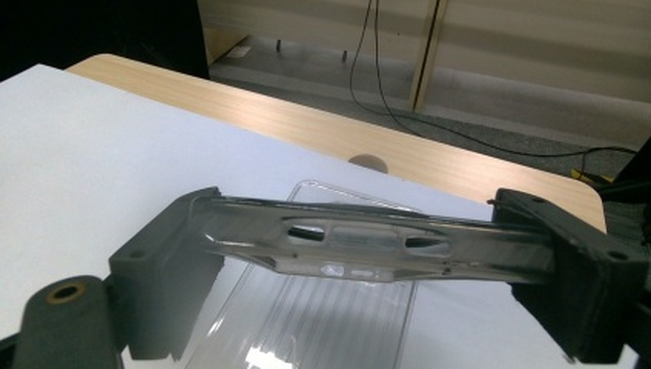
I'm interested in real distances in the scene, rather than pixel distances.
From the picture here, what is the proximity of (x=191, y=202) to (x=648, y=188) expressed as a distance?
4.416ft

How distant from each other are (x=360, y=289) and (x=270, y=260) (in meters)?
0.20

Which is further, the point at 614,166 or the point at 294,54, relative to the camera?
the point at 294,54

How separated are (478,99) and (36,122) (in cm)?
167.8

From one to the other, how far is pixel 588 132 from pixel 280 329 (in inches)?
68.51

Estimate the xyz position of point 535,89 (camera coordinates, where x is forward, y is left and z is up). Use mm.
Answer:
(1662, -1060, 477)

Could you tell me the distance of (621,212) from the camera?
43.78 inches

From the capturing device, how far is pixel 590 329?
0.07 m

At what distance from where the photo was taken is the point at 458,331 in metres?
0.25

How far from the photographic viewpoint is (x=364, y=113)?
1588 mm

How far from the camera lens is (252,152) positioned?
0.38 metres

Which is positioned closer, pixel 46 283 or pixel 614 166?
pixel 46 283

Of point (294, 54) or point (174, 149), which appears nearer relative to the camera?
point (174, 149)

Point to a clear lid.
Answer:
(361, 240)

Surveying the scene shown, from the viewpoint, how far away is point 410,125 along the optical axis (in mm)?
1528

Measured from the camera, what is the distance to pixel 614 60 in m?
1.11

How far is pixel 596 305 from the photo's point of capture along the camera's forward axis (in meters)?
0.07

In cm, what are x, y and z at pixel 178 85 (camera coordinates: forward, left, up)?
(52.1, 22.8, 15.6)
